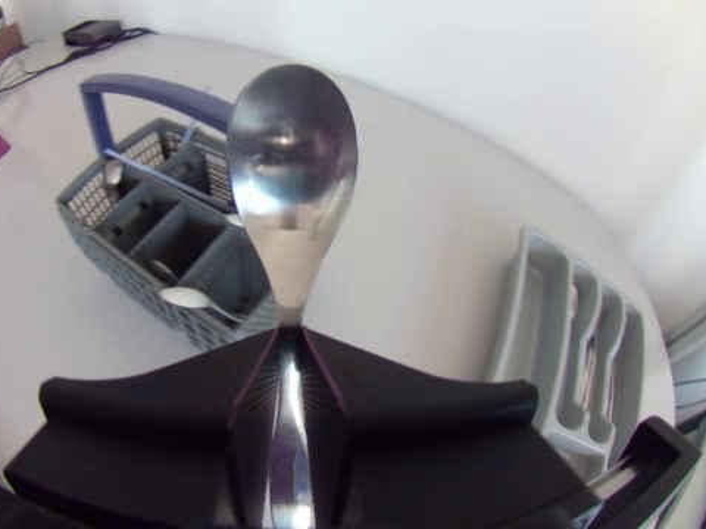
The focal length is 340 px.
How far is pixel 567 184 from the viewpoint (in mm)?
601

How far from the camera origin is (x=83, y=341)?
0.256m

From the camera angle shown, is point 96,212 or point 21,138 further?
point 21,138

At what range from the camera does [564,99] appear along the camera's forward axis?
1.584 feet

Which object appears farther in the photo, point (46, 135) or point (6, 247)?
point (46, 135)

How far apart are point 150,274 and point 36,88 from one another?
0.851 m

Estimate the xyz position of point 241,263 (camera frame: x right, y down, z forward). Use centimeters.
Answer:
(-9.2, 0.0, 26.8)

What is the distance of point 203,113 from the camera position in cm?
15.4

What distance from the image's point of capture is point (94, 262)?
25.9 cm

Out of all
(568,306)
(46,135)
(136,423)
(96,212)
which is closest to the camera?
(136,423)

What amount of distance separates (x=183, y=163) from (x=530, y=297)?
451 millimetres

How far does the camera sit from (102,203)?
26.3 cm

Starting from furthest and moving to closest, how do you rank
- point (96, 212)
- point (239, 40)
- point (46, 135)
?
point (239, 40), point (46, 135), point (96, 212)

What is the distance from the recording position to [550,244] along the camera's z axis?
39.8 centimetres

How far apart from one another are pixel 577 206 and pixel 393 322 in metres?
0.516

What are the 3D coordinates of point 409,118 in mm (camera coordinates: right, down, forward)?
(116, -275, 592)

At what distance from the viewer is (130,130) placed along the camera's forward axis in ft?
1.424

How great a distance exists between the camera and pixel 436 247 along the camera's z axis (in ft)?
1.395

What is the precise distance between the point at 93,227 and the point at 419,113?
1.954ft

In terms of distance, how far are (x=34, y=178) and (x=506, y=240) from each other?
75.2cm

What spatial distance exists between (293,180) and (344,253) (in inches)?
11.67

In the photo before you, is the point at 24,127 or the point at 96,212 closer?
the point at 96,212

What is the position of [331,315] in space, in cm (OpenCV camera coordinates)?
(-2.1, 5.2, 34.3)
